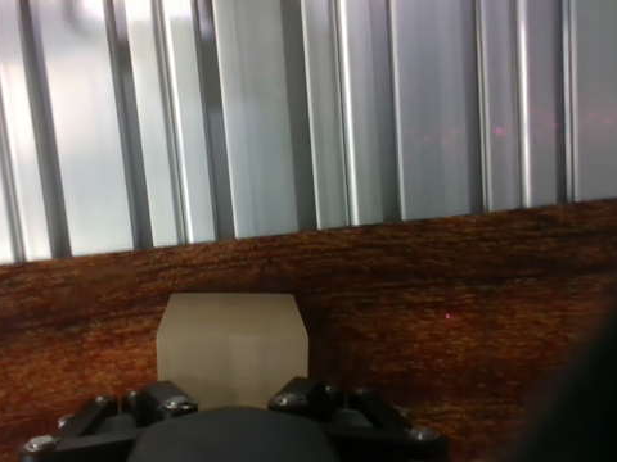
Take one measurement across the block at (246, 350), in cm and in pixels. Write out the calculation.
Physical size ≈ 4.9 cm
Edges: (157, 350), (307, 350)
Size in the image = 307 - 157 = 150 px
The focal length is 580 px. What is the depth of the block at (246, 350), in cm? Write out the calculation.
Depth = focal length · physical size / size in the image = 580 · 4.9 / 150 = 18.9 cm
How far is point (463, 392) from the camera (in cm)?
28.4
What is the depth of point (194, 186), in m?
0.28
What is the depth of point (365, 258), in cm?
27.6
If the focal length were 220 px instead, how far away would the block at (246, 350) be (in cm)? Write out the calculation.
Depth = focal length · physical size / size in the image = 220 · 4.9 / 150 = 7.2 cm
